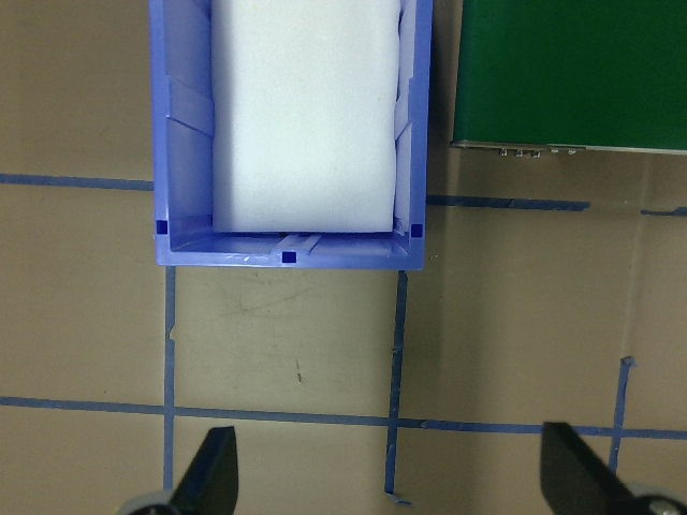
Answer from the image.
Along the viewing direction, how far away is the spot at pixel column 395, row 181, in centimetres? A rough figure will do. 46 centimetres, roughly.
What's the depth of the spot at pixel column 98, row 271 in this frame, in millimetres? Somewhere near 513 millimetres.
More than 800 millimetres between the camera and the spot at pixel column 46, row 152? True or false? false
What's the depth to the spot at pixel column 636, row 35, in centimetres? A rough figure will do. Somewhere near 41 centimetres.
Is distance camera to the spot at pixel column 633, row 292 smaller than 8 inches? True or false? false
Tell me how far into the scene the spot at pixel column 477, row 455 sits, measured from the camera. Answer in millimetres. It's about 529 millimetres away.
